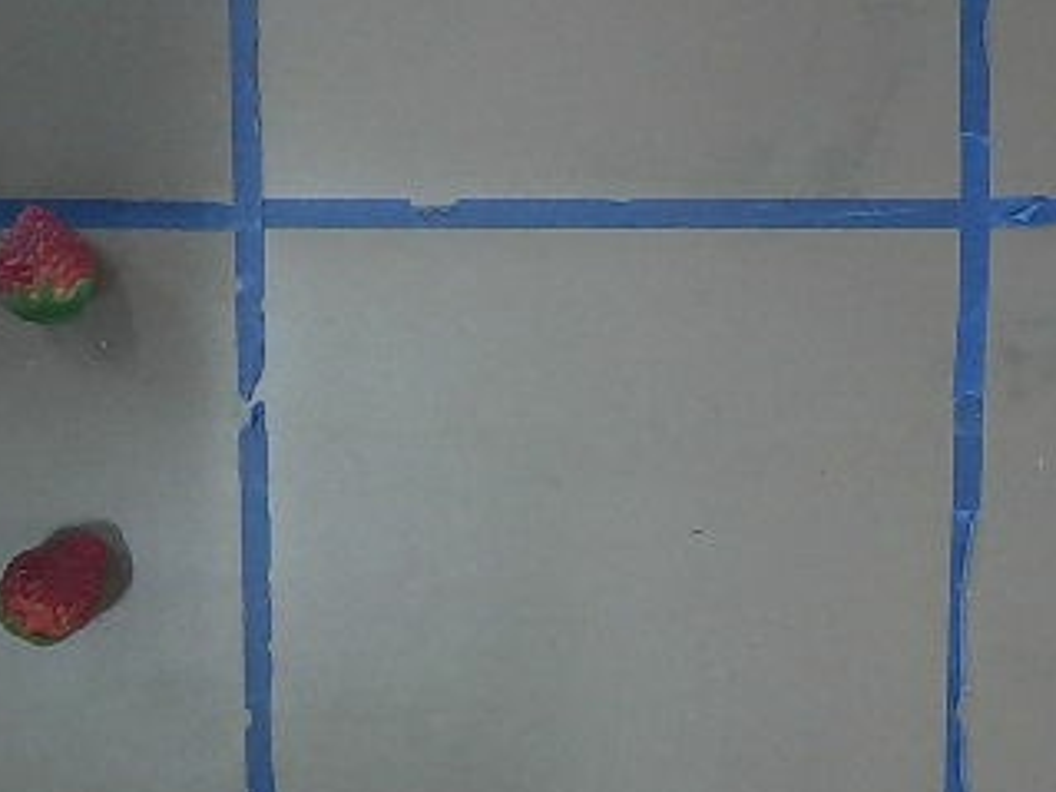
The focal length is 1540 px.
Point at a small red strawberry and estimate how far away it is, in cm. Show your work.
Pixel: (48, 263)
Endpoints: (4, 238), (83, 304)
Size in the image = √((83 − 4)² + (304 − 238)²) = 103 px
Actual size ≈ 3.2 cm
Distance from the camera = focal length × actual size ÷ size in the image = 1540 × 3.2 ÷ 103 = 47.8 cm
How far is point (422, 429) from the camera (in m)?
0.52
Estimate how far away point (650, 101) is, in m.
0.51
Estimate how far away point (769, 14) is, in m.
0.51
